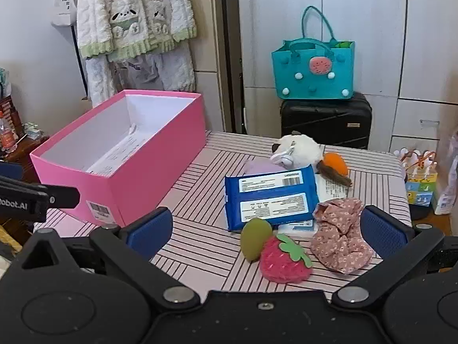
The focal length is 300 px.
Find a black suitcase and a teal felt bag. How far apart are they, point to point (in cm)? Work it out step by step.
Black suitcase: pixel (333, 123), depth: about 109.7 cm
Teal felt bag: pixel (309, 67), depth: about 106.1 cm
Gap across the image: about 22.4 cm
Depth gap = 109.7 - 106.1 = 3.6 cm
Total distance = sqrt(gap across the image^2 + depth gap^2) = sqrt(22.4^2 + 3.6^2) = 22.7 cm
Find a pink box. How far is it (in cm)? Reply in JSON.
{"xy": [124, 131], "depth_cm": 63.2}
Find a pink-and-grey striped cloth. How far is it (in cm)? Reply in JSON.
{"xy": [204, 257], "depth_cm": 36.3}
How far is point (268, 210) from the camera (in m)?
0.397
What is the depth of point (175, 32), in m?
1.231
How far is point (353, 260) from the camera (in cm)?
31.0
